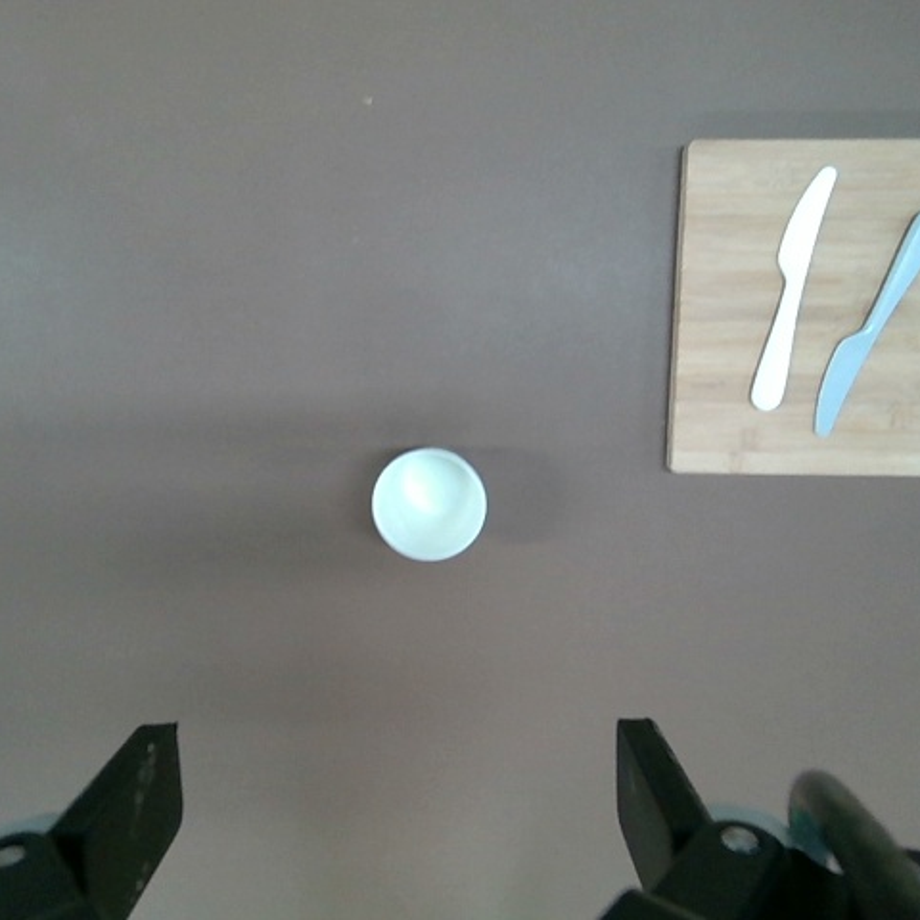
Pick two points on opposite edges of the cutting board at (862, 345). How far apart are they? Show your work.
Physical span ≈ 24.2 cm
Edge pixels: (862, 140), (862, 474)
Span in the image = 474 − 140 = 334 px
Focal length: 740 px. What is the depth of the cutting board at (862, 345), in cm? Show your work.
Depth = focal length × physical span / span in the image = 740 × 24.2 / 334 = 53.6 cm
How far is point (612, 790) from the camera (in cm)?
62.1
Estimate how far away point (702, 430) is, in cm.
55.8
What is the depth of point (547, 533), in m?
0.586
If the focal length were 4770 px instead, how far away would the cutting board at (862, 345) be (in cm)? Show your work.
Depth = focal length × physical span / span in the image = 4770 × 24.2 / 334 = 345.6 cm
